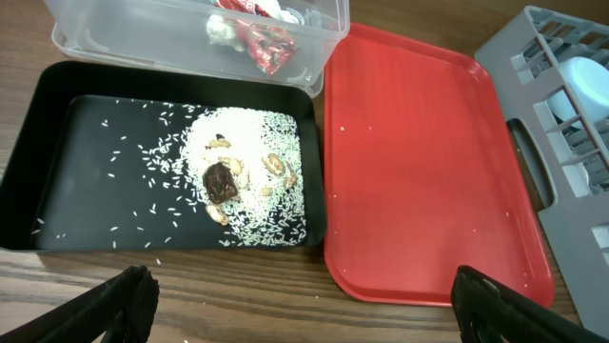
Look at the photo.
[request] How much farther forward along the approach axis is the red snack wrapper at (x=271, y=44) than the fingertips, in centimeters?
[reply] 29.9 cm.
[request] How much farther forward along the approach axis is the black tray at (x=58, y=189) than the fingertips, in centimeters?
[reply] 17.4 cm.
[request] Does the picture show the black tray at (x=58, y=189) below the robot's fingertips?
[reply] No.
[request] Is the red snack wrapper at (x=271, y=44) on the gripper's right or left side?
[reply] Left.
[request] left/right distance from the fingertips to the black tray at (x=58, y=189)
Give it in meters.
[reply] 0.226 m to the left.
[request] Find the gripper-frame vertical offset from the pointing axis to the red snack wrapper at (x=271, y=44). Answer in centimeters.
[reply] 4.9 cm up.
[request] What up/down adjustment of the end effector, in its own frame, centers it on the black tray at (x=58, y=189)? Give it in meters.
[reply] 0.065 m down.
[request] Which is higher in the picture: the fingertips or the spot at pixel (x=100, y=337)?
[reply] The fingertips.
